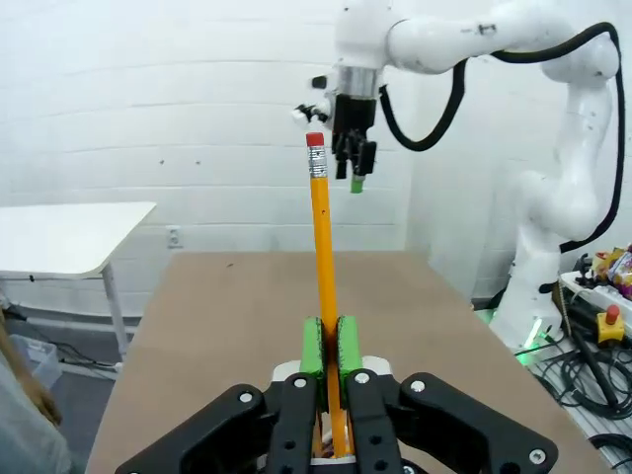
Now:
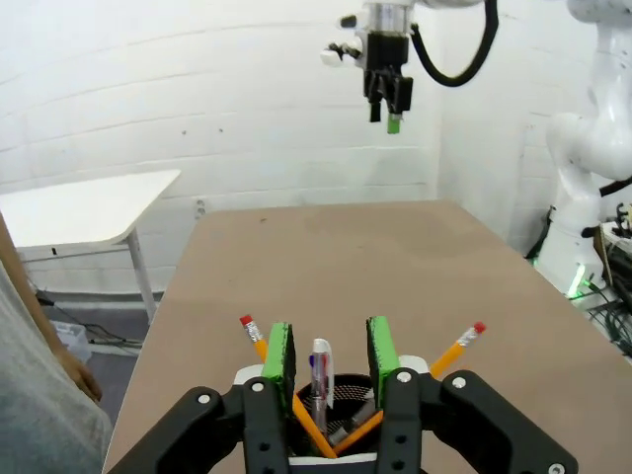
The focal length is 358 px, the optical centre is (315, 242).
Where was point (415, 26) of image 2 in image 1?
[383, 88]
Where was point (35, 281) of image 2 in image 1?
[8, 295]
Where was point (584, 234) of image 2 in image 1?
[541, 290]
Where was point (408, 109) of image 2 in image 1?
[371, 172]
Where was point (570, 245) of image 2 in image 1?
[527, 300]
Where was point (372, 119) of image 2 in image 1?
[338, 177]
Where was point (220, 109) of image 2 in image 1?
[199, 142]
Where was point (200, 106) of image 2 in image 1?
[180, 137]
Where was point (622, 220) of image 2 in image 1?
[586, 270]
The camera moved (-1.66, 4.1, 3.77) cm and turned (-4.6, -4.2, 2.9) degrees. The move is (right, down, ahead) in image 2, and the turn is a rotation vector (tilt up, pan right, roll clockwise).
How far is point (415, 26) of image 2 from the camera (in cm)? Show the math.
Match in image 1: (383, 88)
Lens distortion: too large to triangulate
Depth by eye ≈ 50.2 cm
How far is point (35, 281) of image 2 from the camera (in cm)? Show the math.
Match in image 1: (8, 295)
Lens distortion: too large to triangulate
Depth by eye ≈ 180.7 cm
